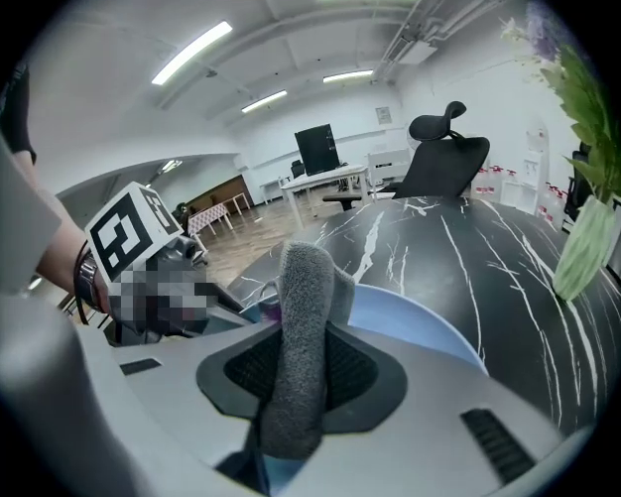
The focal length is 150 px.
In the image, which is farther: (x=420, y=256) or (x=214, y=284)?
(x=420, y=256)

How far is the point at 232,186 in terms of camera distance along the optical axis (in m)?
4.850

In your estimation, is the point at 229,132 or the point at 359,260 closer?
the point at 359,260

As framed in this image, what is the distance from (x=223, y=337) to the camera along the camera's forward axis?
2.62 inches

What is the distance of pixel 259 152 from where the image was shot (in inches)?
173.47

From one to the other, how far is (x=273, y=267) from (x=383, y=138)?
18.422ft

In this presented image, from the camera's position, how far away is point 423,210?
0.310 m

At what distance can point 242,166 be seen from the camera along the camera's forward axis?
181.08 inches

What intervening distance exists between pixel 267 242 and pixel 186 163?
5314mm

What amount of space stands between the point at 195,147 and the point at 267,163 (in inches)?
93.35

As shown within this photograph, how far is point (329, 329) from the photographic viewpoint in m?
0.088

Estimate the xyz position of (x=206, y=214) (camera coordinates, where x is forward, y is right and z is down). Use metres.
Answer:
(2.940, -2.351, -0.767)

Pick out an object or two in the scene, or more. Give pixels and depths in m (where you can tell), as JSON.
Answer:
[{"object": "cloth", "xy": [299, 335], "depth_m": 0.088}, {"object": "blue plate", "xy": [407, 319]}]

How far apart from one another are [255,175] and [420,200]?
5.638 metres

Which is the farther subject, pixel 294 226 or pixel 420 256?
pixel 294 226

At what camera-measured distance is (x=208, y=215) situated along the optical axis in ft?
9.796

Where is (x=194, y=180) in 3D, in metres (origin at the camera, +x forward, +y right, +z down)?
(4.525, -4.387, -2.609)

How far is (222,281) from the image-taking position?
1692mm
